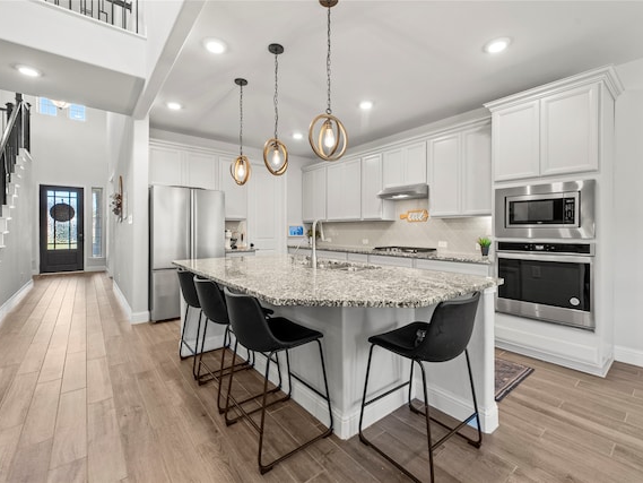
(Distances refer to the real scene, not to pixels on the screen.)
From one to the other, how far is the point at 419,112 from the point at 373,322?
3222 mm

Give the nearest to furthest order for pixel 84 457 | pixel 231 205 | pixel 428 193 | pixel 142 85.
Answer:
pixel 84 457 → pixel 142 85 → pixel 428 193 → pixel 231 205

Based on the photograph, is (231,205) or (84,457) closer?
(84,457)

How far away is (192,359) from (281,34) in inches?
114

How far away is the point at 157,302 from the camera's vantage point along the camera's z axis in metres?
4.17

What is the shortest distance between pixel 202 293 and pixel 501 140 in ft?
10.1

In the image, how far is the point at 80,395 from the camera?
2358mm

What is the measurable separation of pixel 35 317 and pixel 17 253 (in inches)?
66.0

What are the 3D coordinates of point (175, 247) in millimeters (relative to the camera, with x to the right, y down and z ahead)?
(-1934, 75, 4357)

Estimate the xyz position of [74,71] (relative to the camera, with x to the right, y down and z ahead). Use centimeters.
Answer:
(-218, -150, 291)

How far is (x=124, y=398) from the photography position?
2.30 meters

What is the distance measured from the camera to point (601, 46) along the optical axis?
8.59 feet

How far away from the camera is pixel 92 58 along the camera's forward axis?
2.77 m

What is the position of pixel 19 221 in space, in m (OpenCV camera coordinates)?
(-5.09, -0.34, 5.58)

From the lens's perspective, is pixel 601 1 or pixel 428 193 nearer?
pixel 601 1

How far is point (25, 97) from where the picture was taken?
868cm

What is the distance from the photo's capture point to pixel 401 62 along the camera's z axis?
2919 mm

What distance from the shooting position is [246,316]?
5.32 feet

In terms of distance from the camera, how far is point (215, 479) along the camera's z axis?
1.56m

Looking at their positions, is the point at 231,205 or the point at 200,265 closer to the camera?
the point at 200,265

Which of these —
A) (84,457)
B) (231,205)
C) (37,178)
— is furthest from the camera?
(37,178)

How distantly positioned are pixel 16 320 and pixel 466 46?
592cm

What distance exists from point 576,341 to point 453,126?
2.60 metres
